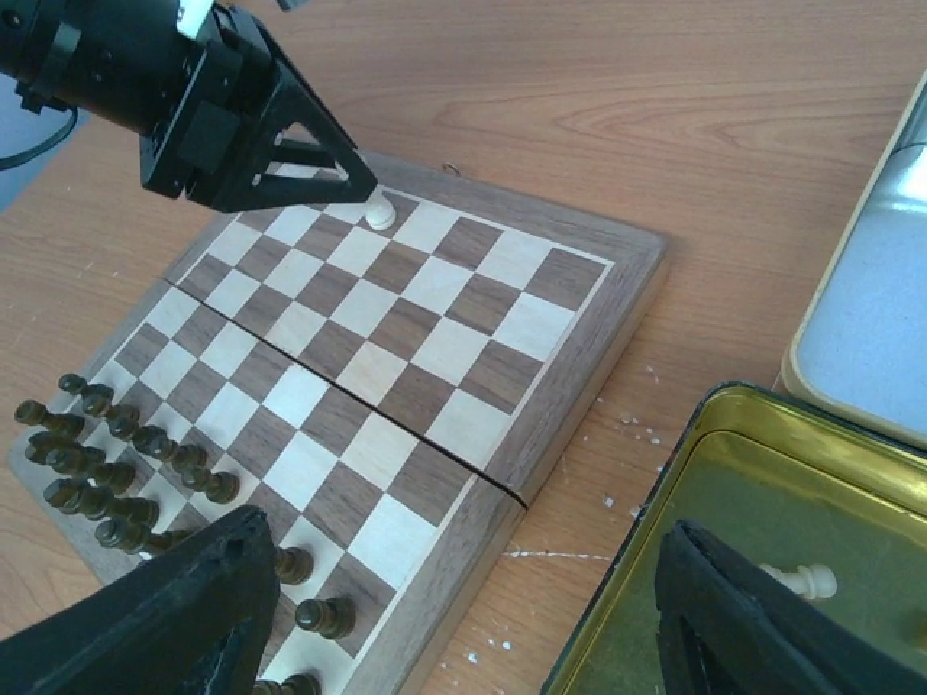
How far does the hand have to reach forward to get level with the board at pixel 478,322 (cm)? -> 18.7 cm from the fingertips.
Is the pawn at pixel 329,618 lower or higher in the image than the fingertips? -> The pawn at pixel 329,618 is lower in the image.
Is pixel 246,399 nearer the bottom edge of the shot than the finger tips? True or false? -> False.
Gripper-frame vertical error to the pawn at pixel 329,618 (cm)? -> The up/down move of the end effector in its own frame that lines it up with the pawn at pixel 329,618 is 12.1 cm down.
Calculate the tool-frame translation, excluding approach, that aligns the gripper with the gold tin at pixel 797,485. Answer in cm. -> It's 13.1 cm right and 8.1 cm down in the gripper's frame.
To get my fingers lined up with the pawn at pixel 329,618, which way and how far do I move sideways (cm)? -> 5.4 cm left or so.
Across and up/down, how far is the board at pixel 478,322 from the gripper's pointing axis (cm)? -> Aligning the claw with the board at pixel 478,322 in the gripper's frame takes 0.4 cm right and 4.8 cm down.
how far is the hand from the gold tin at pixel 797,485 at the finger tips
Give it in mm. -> Around 187 mm, I'd say.
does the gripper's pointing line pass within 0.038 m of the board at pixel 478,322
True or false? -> false
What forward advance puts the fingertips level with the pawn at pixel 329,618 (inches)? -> Still 2.9 in.
